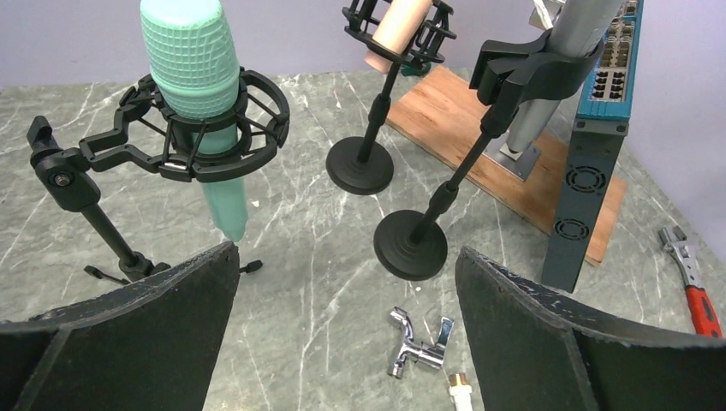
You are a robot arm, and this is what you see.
Q1. Pulling the thin tripod stand at (107, 231) to centre it in the picture: is the trailing edge its left or right side?
A. left
B. right
A1. A.

Q2. For the shortest reach from an image edge to the mint-green microphone at (193, 65), should the arm enter from the right or left edge?
A. right
B. left
A2. B.

Q3. If the left half of the photo were blacked out, could you still see the mint-green microphone at (193, 65)?
A. no
B. yes
A3. A.

